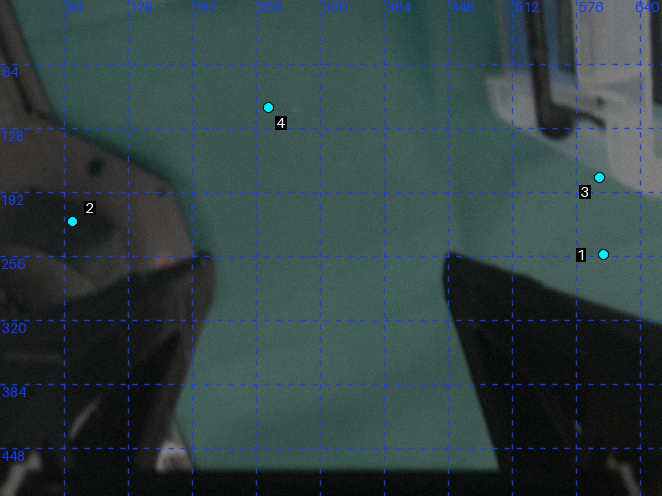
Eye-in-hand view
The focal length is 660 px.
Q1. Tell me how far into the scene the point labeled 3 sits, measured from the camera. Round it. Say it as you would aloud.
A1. Forty-six centimetres

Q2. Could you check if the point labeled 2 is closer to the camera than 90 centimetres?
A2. Yes

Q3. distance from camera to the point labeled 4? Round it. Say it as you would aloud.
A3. Forty centimetres

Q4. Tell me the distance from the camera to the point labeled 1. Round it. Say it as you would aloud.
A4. Forty-nine centimetres

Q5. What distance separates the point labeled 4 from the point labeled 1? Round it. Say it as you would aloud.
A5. Twenty-seven centimetres

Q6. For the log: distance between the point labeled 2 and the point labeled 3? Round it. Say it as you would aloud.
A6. Thirty-six centimetres

